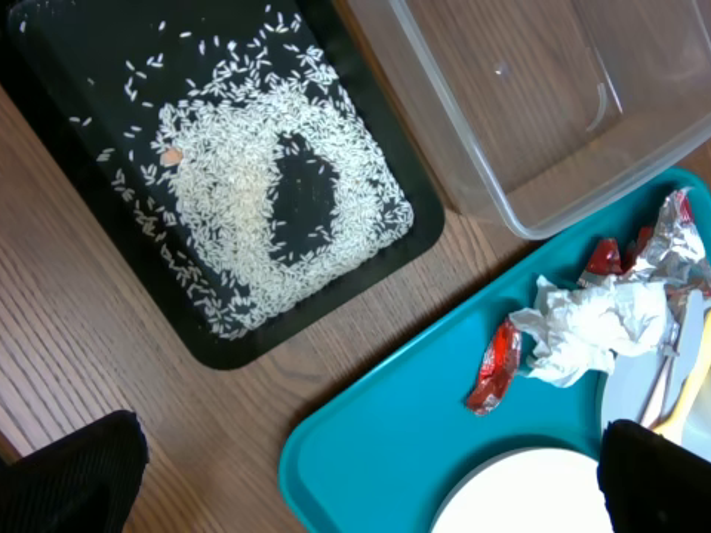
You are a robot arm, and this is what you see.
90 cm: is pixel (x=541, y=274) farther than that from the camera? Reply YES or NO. NO
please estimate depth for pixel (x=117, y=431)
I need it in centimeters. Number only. 9
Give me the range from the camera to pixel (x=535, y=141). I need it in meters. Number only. 0.37
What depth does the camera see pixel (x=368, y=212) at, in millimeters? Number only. 348
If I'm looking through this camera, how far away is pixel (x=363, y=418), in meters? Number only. 0.36
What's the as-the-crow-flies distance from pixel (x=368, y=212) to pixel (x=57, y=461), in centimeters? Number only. 29
